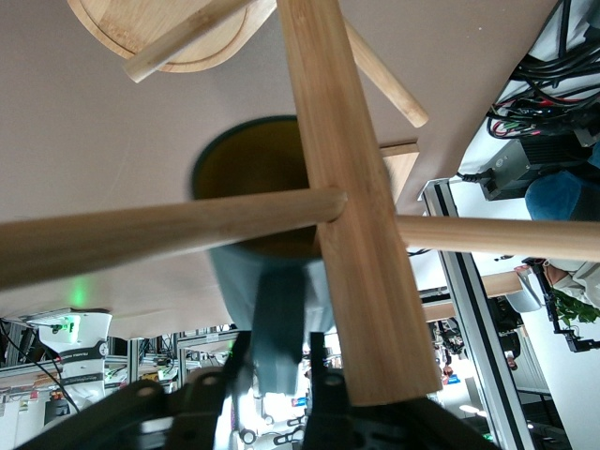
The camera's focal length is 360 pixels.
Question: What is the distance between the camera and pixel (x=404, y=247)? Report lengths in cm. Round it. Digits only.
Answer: 10

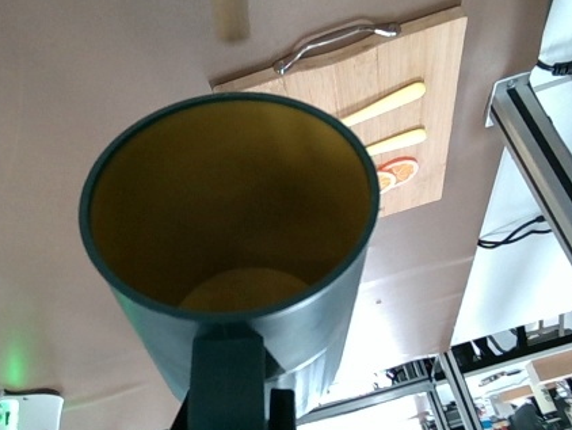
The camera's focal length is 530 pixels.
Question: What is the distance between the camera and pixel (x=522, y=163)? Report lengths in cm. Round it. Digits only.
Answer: 57

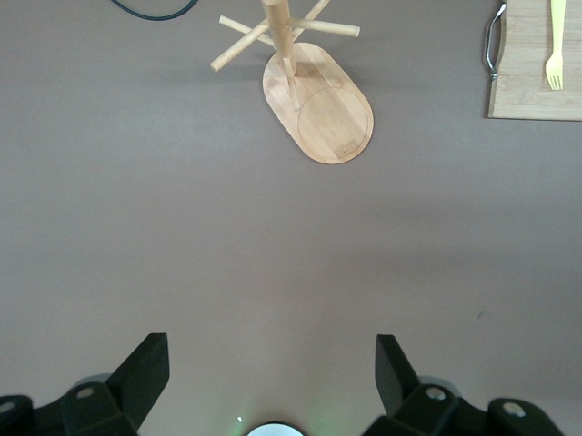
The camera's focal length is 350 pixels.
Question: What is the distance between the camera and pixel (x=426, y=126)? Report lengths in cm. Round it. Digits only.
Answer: 61

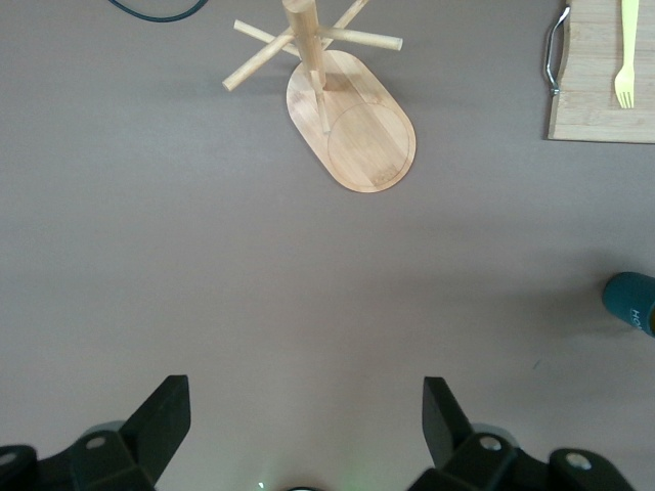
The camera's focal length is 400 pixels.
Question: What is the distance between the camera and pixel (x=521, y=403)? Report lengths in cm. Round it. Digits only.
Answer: 67

